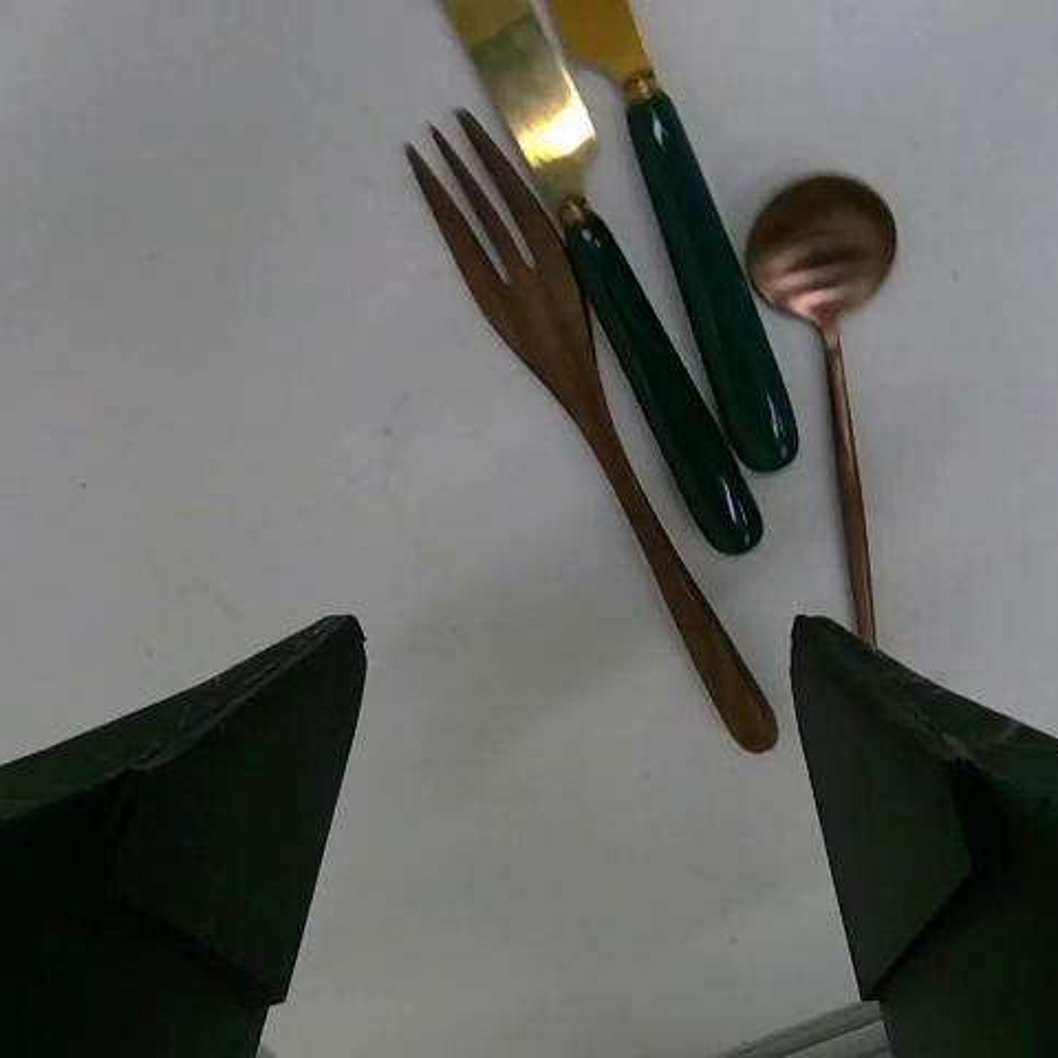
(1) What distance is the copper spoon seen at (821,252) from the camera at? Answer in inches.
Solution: 7.0 inches.
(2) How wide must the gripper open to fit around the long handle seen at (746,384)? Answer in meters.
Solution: 0.013 meters.
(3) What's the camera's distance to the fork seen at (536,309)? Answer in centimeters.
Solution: 19.6 centimeters.
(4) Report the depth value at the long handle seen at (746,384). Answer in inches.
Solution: 7.3 inches.
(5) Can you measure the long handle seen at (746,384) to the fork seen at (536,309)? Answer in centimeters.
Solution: 5.0 centimeters.
